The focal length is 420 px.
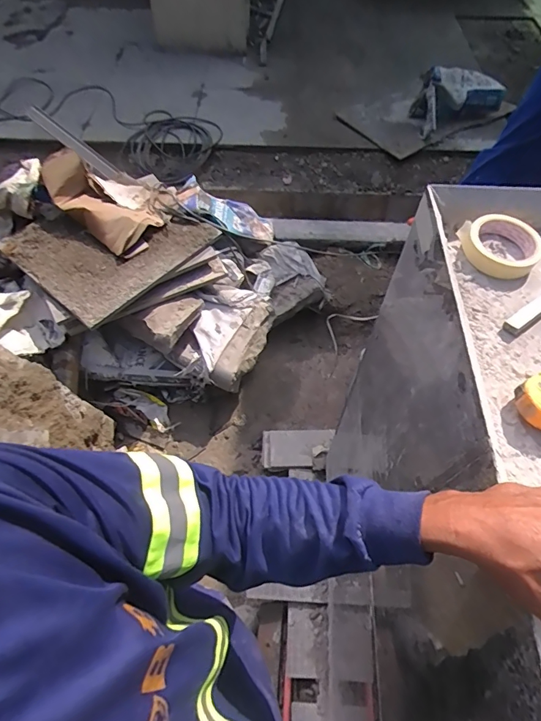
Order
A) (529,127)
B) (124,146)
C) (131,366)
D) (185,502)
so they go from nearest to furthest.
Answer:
(185,502) < (529,127) < (131,366) < (124,146)

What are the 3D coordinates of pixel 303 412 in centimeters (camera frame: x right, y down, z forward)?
(13.2, 20.8, 167.8)

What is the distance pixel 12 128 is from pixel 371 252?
1.97 meters

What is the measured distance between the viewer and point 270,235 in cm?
187.4

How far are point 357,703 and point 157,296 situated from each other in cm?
135.4

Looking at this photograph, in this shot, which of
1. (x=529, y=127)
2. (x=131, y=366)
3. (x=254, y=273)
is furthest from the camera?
(x=254, y=273)

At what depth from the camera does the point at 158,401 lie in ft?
5.41

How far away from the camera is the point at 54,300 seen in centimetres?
139.8

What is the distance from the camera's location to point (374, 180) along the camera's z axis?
2.25 metres

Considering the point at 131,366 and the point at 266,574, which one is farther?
the point at 131,366

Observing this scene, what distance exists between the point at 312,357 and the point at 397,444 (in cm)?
115.4

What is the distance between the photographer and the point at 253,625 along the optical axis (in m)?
1.27

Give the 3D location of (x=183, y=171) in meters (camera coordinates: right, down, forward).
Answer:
(-0.484, -1.048, 2.315)

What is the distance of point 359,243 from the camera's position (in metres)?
1.93

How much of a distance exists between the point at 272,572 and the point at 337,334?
1.52 m

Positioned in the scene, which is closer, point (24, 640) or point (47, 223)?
point (24, 640)

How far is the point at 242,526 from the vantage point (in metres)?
0.38

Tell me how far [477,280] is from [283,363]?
4.135 ft

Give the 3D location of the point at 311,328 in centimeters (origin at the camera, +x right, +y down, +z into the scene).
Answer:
(18.1, -14.1, 183.1)

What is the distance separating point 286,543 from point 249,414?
1274mm

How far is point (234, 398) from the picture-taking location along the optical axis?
1.65 meters

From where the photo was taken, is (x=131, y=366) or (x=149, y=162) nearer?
(x=131, y=366)

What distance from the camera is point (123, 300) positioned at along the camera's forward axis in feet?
4.54
